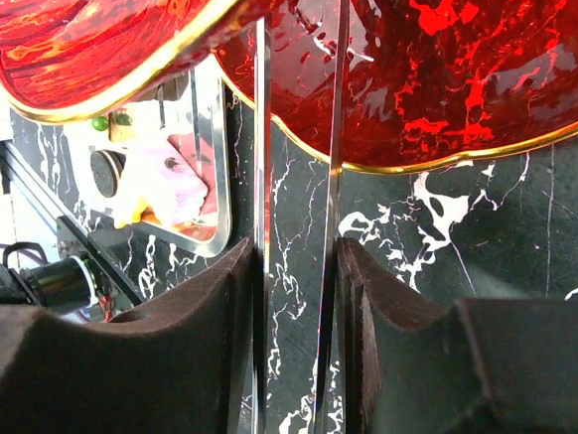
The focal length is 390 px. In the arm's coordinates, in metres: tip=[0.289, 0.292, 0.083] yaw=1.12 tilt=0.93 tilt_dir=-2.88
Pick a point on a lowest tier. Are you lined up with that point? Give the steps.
Lowest tier: at (468, 67)
Where the gripper would land if lowered vertically: (385, 210)
Error right in the image ~ 0.036 m
Error up in the image ~ 0.068 m
Image right, in the arm's axes = (cos(yaw), sin(yaw)) = (cos(1.12), sin(1.12)) = (0.436, 0.900)
Image up, in the arm's axes = (-sin(yaw), cos(yaw)) = (-0.900, 0.436)
Move = error right * image right + error up * image up = 0.036 * (0.436, 0.900) + 0.068 * (-0.900, 0.436) = (-0.046, 0.062) m
Goal = tip + move = (0.289, 0.292) + (-0.046, 0.062) = (0.243, 0.354) m
Length of the move = sqrt((-0.046)**2 + 0.062**2) = 0.077 m
Lined up (within 0.02 m)? 0.077 >= 0.02, so no
